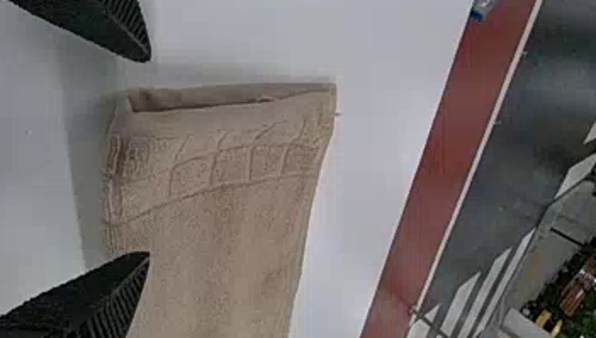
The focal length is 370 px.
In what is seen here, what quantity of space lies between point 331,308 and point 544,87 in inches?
140.08

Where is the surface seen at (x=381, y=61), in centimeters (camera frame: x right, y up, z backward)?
(7.2, 9.2, -31.4)

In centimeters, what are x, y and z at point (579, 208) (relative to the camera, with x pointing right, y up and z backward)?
(558.6, -77.4, -725.9)

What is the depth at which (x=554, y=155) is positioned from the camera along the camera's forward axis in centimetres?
458.6

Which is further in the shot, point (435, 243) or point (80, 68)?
point (435, 243)

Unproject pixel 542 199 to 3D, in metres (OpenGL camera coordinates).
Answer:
(3.540, -0.442, -5.308)

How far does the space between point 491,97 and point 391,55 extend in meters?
2.57

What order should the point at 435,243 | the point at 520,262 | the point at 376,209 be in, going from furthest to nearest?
1. the point at 520,262
2. the point at 435,243
3. the point at 376,209

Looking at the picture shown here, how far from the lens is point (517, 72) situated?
2.64 m

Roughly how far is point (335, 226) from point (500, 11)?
2230mm

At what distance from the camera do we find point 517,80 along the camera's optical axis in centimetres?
270.1

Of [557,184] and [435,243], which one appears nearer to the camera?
[435,243]

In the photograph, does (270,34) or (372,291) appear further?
(372,291)

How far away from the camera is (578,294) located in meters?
9.72

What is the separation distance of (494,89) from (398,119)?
251.9 cm

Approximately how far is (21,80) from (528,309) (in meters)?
10.51

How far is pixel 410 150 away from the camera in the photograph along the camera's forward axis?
41.3 cm

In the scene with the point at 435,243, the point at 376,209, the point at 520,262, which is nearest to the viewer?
the point at 376,209

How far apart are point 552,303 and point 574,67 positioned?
8.05 metres

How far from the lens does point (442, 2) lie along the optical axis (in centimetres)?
32.8

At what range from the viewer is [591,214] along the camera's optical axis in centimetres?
783.3

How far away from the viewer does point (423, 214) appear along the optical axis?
264.6cm

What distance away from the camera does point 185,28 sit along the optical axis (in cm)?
20.8
